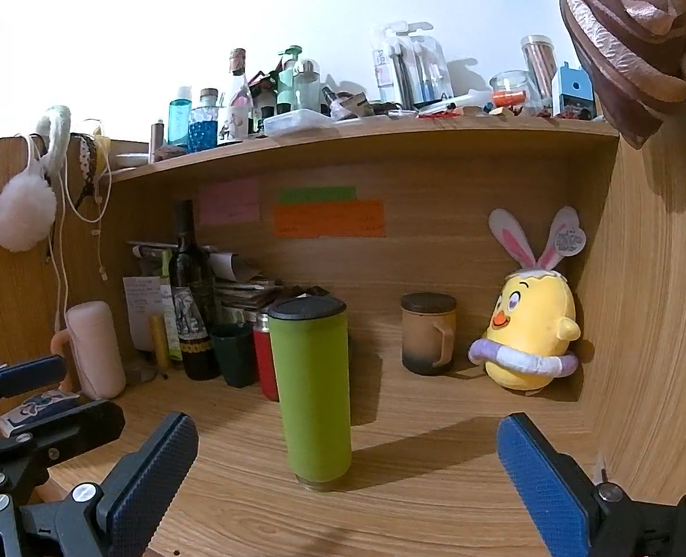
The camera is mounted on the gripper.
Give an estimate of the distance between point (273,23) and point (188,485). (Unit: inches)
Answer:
31.8 inches
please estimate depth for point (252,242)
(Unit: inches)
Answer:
26.9 inches
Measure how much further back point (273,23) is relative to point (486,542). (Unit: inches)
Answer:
15.1 inches
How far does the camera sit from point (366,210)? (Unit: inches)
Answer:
23.9 inches
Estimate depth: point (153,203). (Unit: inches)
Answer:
25.9 inches
